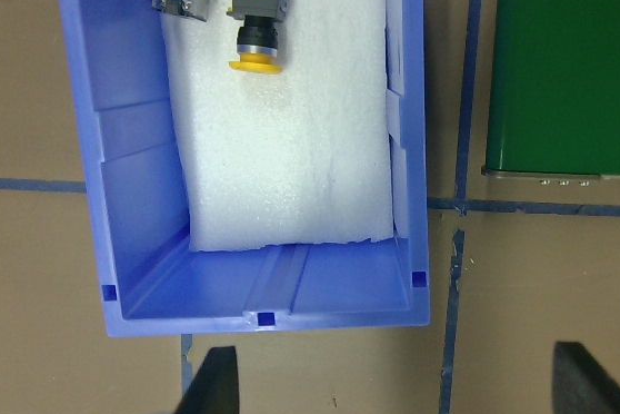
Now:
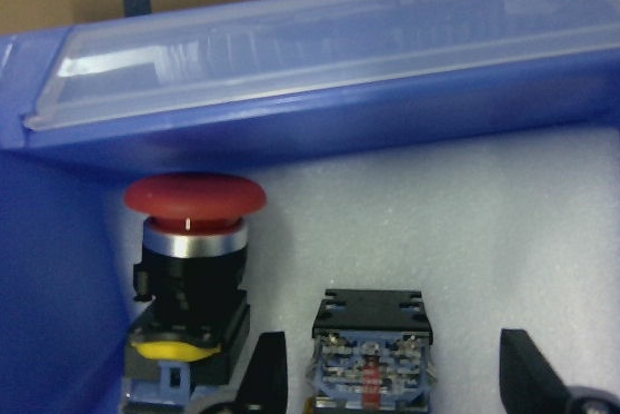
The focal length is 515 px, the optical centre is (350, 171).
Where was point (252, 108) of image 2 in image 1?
out of view
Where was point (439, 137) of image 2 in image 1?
out of view
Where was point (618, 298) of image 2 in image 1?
out of view
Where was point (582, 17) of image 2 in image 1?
out of view
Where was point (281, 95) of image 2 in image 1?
out of view
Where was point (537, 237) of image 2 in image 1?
out of view
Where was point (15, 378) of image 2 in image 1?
out of view
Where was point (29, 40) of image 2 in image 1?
out of view
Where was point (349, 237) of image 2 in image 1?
out of view
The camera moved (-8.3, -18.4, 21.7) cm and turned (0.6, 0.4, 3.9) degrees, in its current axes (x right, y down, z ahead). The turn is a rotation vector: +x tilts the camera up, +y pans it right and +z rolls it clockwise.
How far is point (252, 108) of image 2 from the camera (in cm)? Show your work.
Same point in image 1: out of view, so can't triangulate
Estimated depth: about 13.0 cm
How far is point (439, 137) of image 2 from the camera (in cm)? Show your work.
Same point in image 1: out of view, so can't triangulate
Estimated depth: about 16.8 cm
